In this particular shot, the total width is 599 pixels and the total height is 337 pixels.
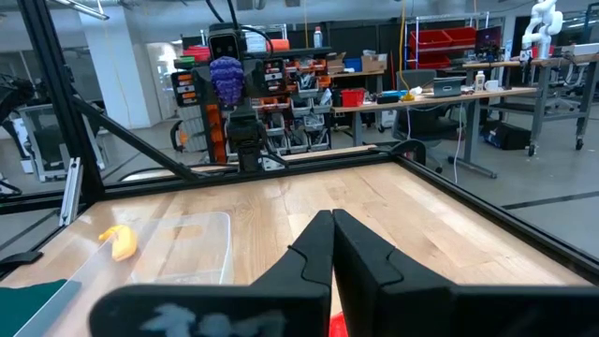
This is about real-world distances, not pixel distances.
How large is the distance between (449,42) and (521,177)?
2236mm

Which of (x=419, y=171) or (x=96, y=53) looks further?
(x=96, y=53)

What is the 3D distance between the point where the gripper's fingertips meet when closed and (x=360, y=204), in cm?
46.0

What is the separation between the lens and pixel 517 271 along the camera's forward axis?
13.72 inches

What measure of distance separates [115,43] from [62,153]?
247.6cm

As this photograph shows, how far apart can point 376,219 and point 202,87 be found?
0.345m

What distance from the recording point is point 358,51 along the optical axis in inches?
150.34

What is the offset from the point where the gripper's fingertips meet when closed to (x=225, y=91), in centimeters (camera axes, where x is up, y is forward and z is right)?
(12.8, 31.1, -11.6)

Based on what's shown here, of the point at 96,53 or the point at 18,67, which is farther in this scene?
the point at 96,53

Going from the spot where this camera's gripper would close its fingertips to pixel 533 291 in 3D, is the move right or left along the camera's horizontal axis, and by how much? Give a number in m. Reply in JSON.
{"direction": "right", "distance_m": 0.016}

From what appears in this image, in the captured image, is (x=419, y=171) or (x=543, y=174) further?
(x=543, y=174)

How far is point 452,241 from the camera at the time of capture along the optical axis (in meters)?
0.417

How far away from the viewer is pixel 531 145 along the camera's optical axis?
10.285 ft

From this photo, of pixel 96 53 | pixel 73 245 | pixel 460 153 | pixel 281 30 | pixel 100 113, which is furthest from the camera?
pixel 96 53

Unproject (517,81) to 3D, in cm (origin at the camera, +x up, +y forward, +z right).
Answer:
(104.1, 355.1, 254.1)

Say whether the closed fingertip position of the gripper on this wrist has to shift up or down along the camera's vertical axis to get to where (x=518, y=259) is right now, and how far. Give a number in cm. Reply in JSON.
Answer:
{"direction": "down", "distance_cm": 9.1}

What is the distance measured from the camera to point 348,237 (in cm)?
8.1

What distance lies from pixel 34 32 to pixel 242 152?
1.482ft

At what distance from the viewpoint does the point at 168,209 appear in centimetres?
60.6

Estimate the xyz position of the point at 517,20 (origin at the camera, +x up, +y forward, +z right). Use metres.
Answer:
(2.204, 4.423, 3.165)

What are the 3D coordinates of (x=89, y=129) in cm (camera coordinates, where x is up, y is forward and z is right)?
(9.1, 67.3, -47.3)

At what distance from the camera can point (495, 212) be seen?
1.491 ft

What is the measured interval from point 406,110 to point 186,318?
2.973 metres

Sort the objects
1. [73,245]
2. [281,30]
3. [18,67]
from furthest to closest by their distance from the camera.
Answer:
[18,67], [281,30], [73,245]

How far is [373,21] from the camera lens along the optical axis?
3787 mm

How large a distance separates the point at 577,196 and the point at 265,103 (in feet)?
7.836

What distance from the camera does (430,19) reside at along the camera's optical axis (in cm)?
410.7
